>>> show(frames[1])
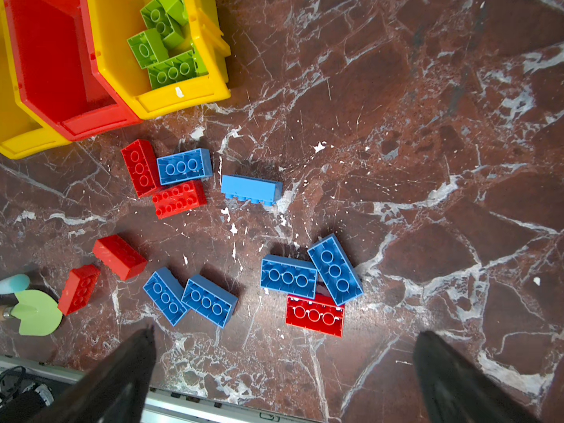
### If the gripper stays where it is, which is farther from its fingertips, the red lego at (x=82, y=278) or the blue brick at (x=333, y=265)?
The red lego

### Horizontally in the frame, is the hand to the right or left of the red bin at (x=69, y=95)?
Right

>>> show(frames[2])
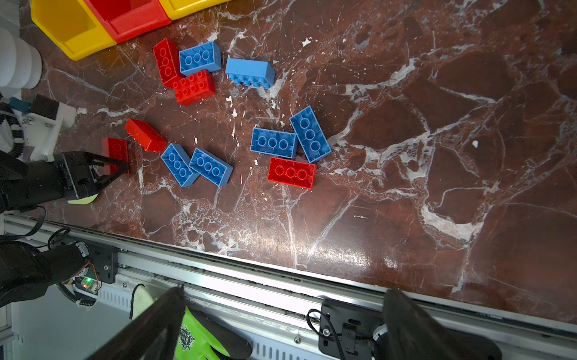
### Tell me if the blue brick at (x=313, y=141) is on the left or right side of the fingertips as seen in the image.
Right

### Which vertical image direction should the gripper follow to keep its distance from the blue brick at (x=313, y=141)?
Down

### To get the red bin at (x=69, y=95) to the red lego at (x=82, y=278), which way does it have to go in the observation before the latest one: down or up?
Down

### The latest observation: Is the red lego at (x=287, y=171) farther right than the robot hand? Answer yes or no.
Yes

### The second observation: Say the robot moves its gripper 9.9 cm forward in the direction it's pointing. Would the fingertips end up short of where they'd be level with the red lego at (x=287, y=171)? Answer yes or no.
Yes

